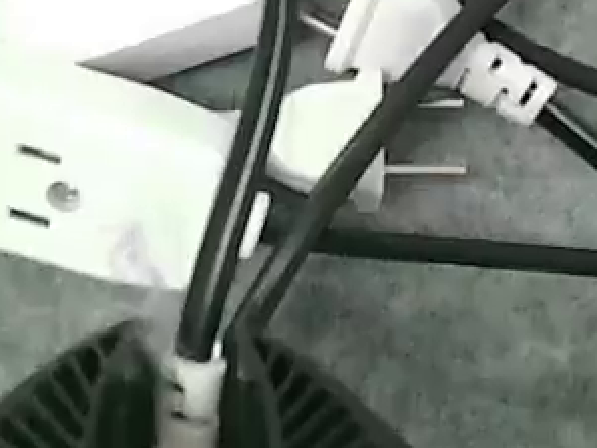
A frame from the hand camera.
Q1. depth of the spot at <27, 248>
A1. 14.4 cm.

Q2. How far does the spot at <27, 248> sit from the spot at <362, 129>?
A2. 5.8 cm.

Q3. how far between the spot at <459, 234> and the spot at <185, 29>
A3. 6.0 cm.

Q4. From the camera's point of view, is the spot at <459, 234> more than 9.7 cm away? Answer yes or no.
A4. Yes.

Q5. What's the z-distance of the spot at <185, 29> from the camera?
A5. 14.9 cm.

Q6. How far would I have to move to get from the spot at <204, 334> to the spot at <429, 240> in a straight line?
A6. 5.2 cm.

